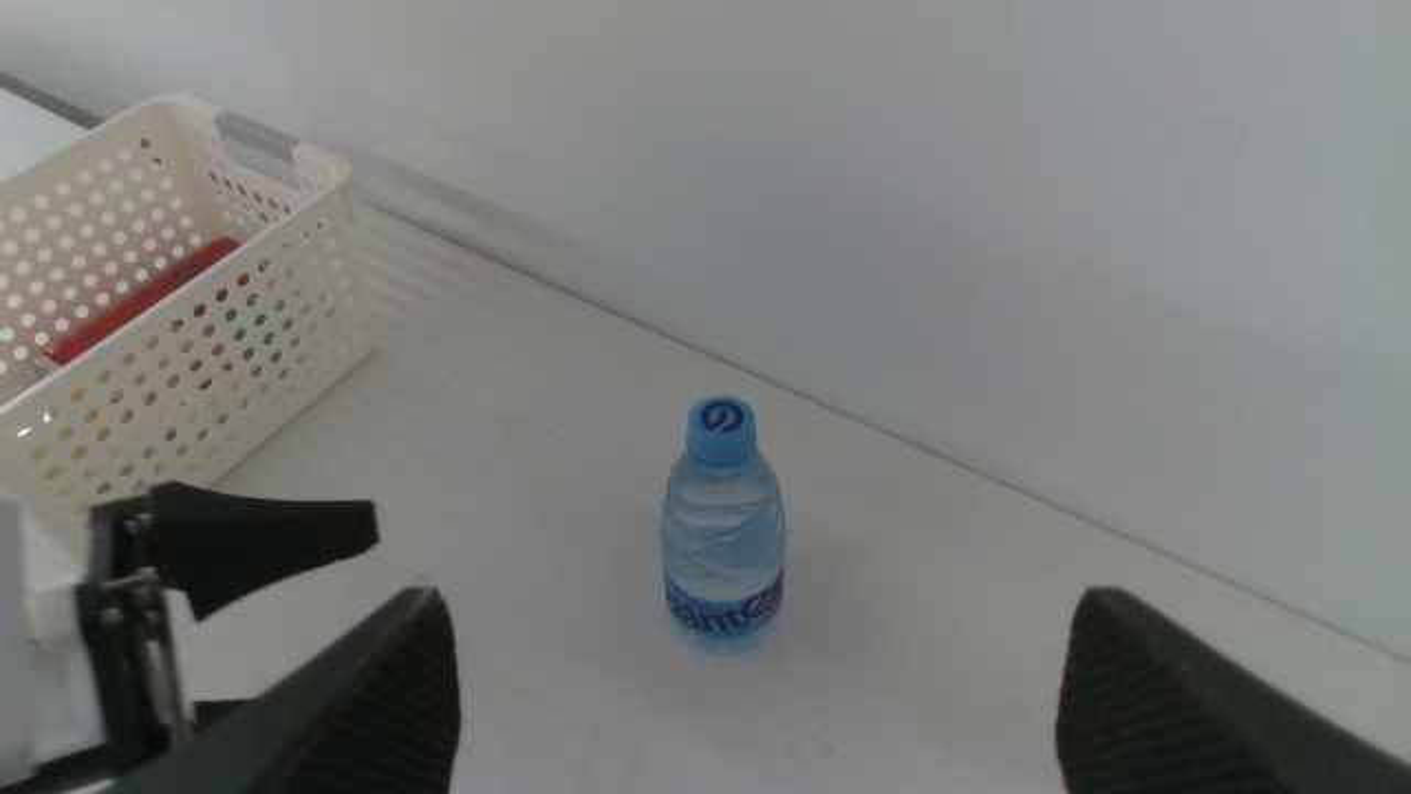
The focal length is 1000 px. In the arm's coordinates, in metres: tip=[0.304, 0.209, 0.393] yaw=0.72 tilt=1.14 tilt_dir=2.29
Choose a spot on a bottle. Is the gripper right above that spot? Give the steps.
Bottle: at (724, 530)
Spot straight below the gripper: below the picture
Offset right in the picture: about 0.002 m
Offset up in the picture: about 0.223 m
Picture right, in the arm's axes = (cos(yaw), sin(yaw)) = (cos(0.72), sin(0.72)) = (0.752, 0.659)
Picture up, in the arm's axes = (-sin(yaw), cos(yaw)) = (-0.659, 0.752)
Move = offset right * picture right + offset up * picture up = 0.002 * (0.752, 0.659) + 0.223 * (-0.659, 0.752) = (-0.145, 0.169) m
Goal = tip + move = (0.304, 0.209) + (-0.145, 0.169) = (0.159, 0.378) m
Length of the move = sqrt((-0.145)^2 + 0.169^2) = 0.223 m
Lined up (within 0.02 m)? 0.223 >= 0.02, so no
